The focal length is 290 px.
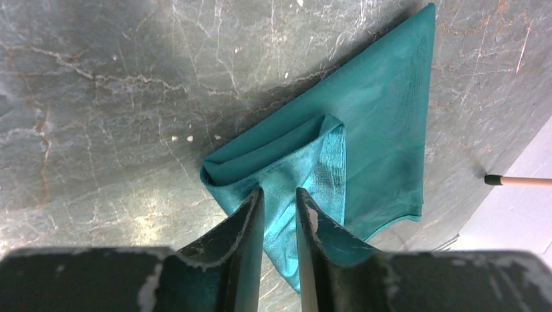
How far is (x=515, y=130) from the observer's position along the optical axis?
0.45 metres

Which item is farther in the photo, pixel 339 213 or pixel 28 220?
pixel 339 213

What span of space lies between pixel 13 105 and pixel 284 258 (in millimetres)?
177

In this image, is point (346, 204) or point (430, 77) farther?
point (346, 204)

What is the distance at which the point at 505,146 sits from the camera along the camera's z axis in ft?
1.54

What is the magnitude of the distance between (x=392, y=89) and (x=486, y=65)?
5.54 inches

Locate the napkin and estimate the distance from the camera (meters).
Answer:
(385, 123), 0.211 meters

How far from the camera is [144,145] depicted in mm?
123

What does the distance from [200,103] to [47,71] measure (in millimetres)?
52

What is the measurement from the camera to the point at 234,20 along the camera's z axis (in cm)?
11.4

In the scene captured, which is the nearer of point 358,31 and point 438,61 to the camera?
point 358,31

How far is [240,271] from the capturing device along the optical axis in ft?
0.27

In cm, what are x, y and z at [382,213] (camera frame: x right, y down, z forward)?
(11.3, 6.1, 30.3)

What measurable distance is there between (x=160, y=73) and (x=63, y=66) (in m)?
0.03

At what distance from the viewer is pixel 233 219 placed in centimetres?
10.0

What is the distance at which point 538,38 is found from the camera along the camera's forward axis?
0.29 metres

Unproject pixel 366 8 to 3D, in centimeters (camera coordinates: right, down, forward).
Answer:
(4.7, -7.6, 14.7)

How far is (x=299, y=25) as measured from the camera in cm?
13.1
